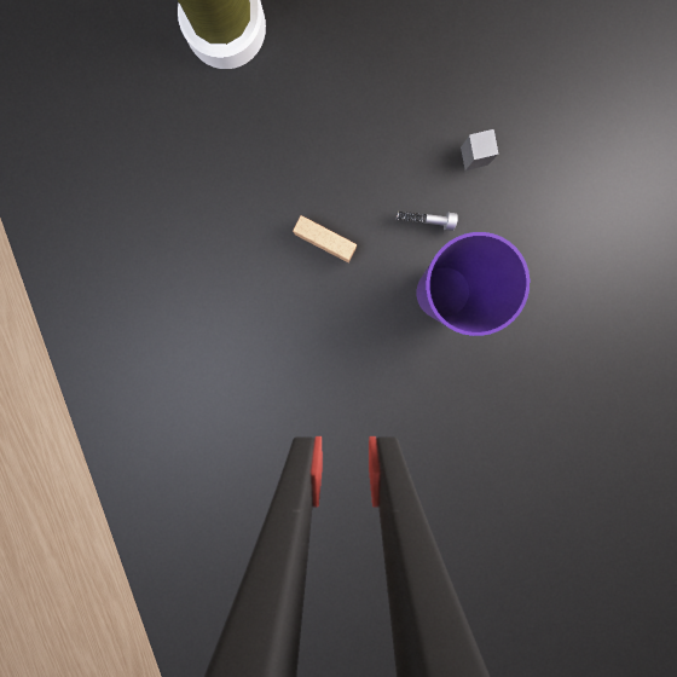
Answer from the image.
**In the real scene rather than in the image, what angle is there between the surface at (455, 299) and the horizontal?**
about 0 deg

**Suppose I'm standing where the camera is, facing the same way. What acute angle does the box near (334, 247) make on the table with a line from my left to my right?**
about 27 deg

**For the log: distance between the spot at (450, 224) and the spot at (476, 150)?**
about 78 mm

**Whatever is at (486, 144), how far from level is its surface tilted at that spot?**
about 0 deg

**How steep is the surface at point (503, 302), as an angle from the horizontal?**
about 82 deg

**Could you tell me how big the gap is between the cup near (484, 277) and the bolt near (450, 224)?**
about 35 mm

